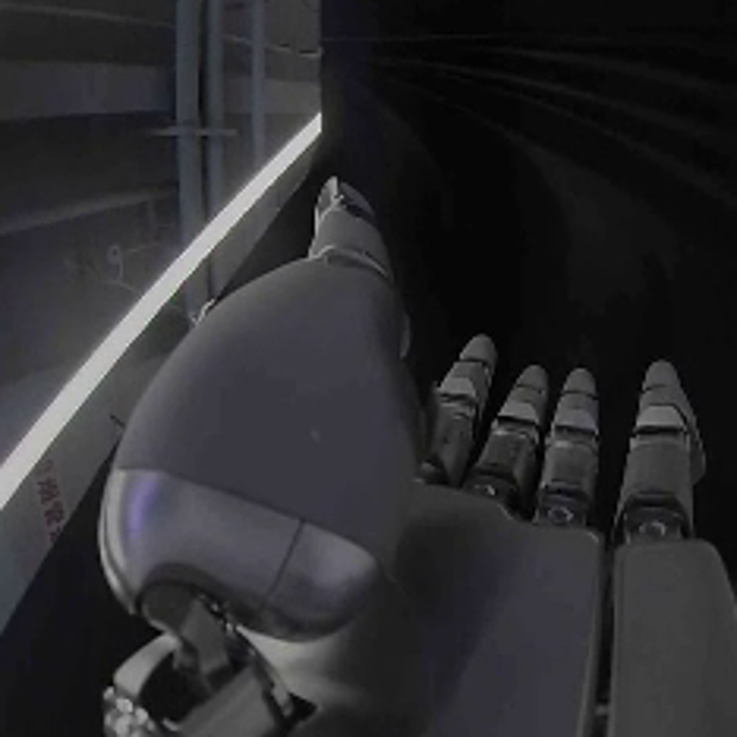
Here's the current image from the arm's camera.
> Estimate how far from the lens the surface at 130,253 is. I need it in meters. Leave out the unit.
2.07
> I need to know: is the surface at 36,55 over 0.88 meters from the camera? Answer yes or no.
yes
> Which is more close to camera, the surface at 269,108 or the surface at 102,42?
surface at 102,42
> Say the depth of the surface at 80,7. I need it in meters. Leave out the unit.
1.43
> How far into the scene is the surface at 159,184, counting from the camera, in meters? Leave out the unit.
2.07
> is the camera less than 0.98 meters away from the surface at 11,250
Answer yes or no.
no
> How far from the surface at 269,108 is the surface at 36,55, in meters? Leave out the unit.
1.32
